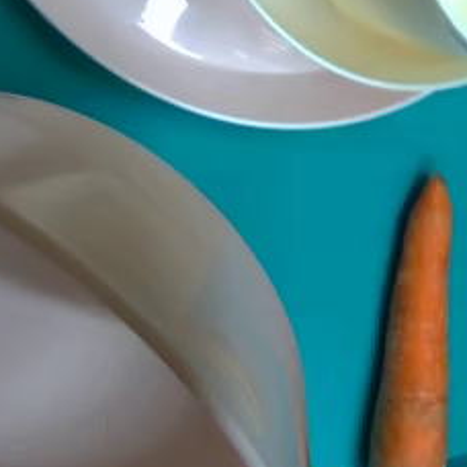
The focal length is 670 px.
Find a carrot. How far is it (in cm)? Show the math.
Pixel: (408, 453)
Edges: (386, 350), (447, 353)
Apparent size = √((447 - 386)² + (353 - 350)²) = 61 px
Actual size ≈ 2.2 cm
Distance = focal length · actual size / apparent size = 670 · 2.2 / 61 = 24.2 cm
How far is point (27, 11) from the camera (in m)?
0.19
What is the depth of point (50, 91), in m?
0.19
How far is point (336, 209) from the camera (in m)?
0.23
